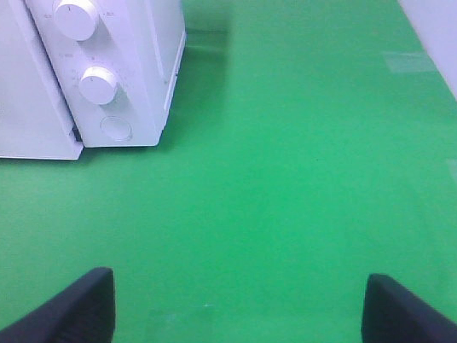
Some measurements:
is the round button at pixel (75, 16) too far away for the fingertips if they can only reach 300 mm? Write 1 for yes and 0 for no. 1
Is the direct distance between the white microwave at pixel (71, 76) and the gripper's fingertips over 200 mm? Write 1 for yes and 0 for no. 1
